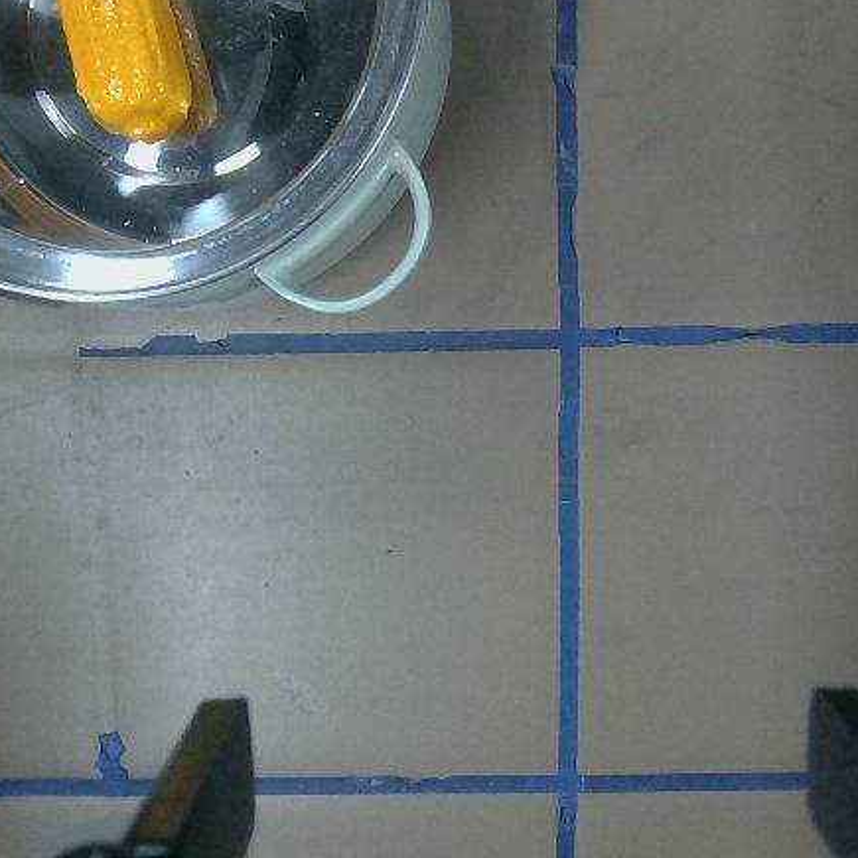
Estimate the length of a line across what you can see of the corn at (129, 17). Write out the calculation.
Actual size: about 4.3 cm
Edges: (66, 33), (172, 8)
Apparent size = sqrt((172 - 66)^2 + (33 - 8)^2) = 109 px
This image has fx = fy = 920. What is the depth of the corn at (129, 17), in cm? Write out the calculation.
Distance = focal length * actual size / apparent size = 920 * 4.3 / 109 = 36.3 cm
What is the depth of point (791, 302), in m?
0.460
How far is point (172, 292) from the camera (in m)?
0.329
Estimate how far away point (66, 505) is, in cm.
47.7
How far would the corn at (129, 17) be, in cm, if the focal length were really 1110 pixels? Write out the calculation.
Distance = focal length * actual size / apparent size = 1110 * 4.3 / 109 = 43.8 cm
